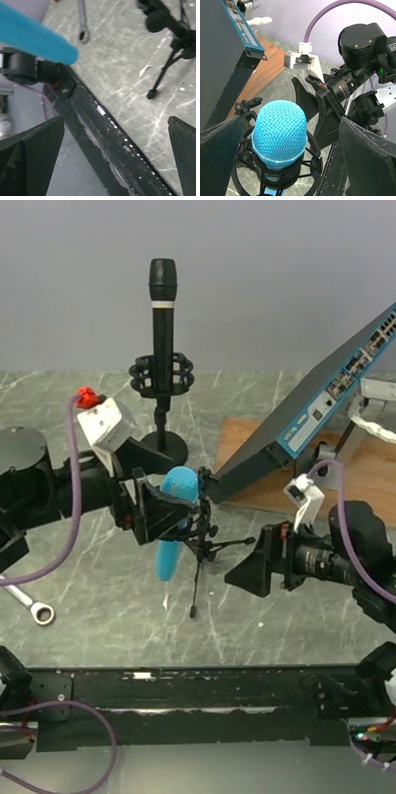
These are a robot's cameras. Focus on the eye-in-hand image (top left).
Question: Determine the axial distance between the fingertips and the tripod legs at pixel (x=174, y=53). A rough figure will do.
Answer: 13 cm.

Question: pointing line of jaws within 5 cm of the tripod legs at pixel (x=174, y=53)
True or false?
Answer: False.

